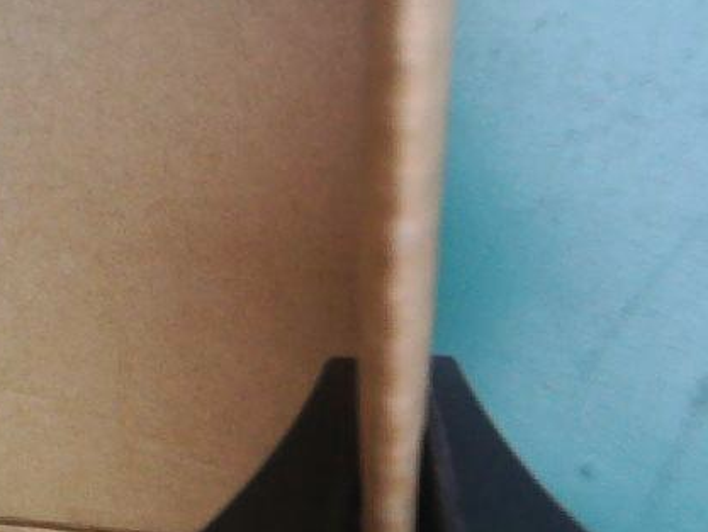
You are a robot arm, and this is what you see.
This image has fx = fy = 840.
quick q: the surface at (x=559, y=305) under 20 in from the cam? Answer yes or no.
Yes
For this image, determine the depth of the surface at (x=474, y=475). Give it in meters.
It's roughly 0.088 m from the lens.
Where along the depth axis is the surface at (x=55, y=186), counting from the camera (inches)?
Somewhere near 7.8 in.
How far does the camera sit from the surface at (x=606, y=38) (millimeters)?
It's 210 mm away.
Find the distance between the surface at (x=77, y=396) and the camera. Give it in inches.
About 8.2 in.
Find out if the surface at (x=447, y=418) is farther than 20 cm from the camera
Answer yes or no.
No
